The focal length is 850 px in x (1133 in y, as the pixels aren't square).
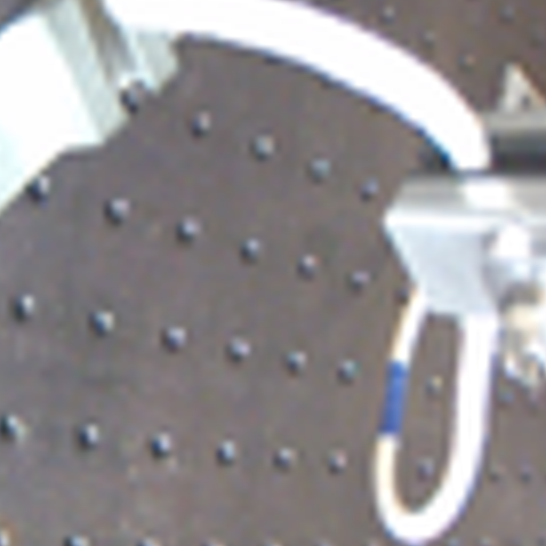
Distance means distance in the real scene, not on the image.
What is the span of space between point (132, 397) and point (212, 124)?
0.070 m

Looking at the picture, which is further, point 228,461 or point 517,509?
point 517,509

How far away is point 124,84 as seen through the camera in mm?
245

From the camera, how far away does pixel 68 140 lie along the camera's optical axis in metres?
0.230

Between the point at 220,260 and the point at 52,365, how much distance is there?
0.208ft

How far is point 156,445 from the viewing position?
267 mm

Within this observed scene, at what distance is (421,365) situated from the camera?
0.343 metres

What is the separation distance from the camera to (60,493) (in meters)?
0.243

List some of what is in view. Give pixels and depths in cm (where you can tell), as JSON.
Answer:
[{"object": "cable", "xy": [317, 60]}, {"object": "grey clip", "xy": [28, 108], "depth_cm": 22.8}]

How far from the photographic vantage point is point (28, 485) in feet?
0.774

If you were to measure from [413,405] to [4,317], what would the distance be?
0.574 ft

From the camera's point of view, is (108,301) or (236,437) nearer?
(108,301)

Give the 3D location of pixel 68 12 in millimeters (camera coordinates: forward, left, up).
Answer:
(205, 51, 49)

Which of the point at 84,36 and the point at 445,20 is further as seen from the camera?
the point at 445,20

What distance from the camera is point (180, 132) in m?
0.263

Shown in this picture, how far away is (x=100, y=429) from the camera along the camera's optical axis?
25.0 centimetres

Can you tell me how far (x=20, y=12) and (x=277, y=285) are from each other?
11.2 cm

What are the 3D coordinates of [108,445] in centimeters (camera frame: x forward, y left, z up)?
(25.2, 4.9, -3.9)
